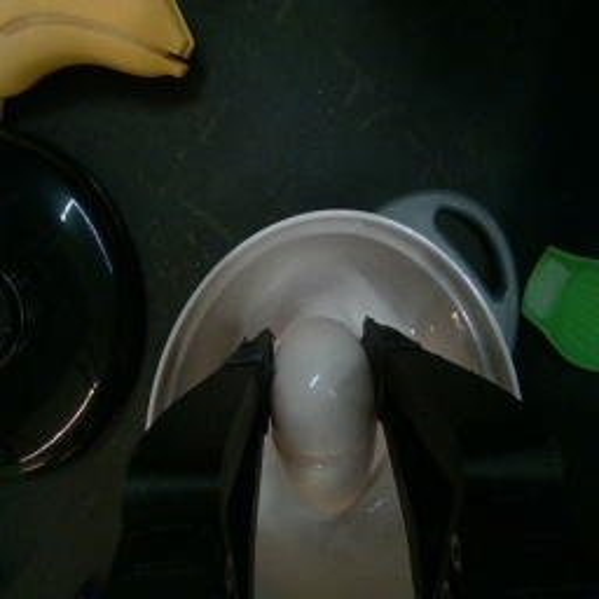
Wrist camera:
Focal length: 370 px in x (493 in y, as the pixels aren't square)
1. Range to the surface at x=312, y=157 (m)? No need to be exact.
The camera is 0.15 meters from the surface at x=312, y=157.
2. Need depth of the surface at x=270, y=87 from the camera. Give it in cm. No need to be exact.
15 centimeters or so.
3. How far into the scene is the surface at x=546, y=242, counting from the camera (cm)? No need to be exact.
I'd estimate 16 centimeters.
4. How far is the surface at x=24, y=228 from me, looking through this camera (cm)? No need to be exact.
Maybe 13 centimeters.
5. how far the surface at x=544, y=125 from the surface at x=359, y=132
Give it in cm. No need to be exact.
Around 8 centimeters, point to point.
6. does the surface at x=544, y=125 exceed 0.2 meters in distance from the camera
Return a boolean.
false
